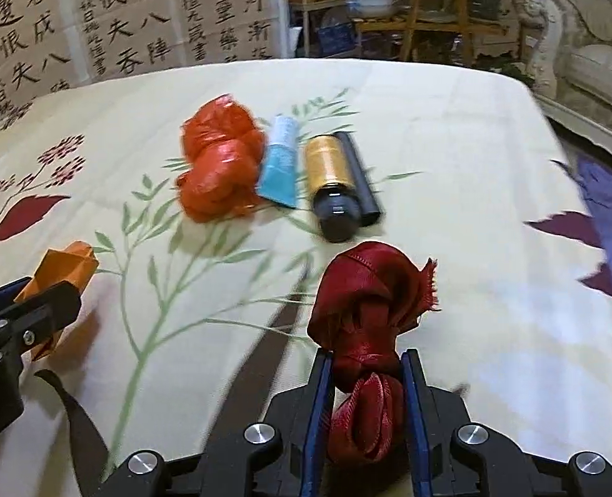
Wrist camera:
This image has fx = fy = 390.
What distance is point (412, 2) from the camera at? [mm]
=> It's about 1061 millimeters away.
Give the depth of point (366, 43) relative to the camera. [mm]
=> I'd say 1498 millimeters.
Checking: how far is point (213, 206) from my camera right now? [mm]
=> 201 millimeters from the camera.
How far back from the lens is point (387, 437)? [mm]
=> It's 91 millimeters away.
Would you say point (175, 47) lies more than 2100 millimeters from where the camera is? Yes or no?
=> no
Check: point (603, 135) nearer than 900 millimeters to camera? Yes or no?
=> no
